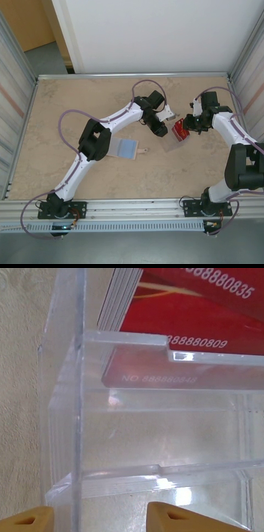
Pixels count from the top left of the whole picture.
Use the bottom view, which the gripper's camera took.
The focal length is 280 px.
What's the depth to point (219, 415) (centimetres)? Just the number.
15.0

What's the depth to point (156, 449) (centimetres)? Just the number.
13.4

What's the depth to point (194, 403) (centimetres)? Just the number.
14.4

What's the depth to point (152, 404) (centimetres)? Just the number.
13.4

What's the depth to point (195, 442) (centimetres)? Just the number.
14.3

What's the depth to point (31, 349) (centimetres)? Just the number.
11.3

